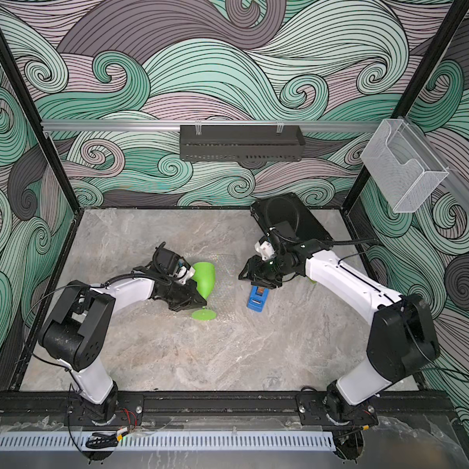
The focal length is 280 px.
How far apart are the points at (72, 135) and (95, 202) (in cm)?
32.5
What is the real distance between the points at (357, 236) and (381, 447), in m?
0.751
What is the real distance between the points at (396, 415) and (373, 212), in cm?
67.9
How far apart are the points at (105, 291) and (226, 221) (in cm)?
74.0
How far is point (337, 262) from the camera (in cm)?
57.9
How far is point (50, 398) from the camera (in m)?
0.778
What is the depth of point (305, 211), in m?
1.167
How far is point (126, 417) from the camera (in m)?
0.721
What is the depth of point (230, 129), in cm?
97.7
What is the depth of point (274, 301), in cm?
96.2
